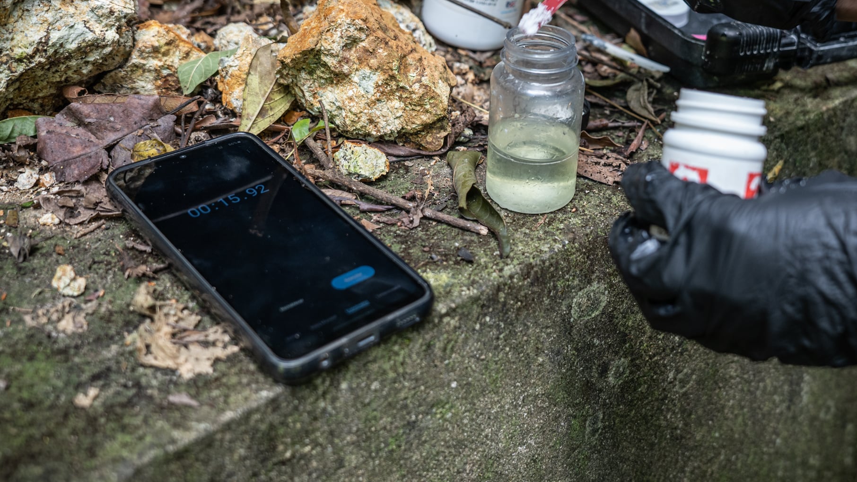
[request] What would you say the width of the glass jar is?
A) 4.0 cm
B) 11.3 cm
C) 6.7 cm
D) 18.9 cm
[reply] A
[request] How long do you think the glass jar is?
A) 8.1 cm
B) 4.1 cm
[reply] A
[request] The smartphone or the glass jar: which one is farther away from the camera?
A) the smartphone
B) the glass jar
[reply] B
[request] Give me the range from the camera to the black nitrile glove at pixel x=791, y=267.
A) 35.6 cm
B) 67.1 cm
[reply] A
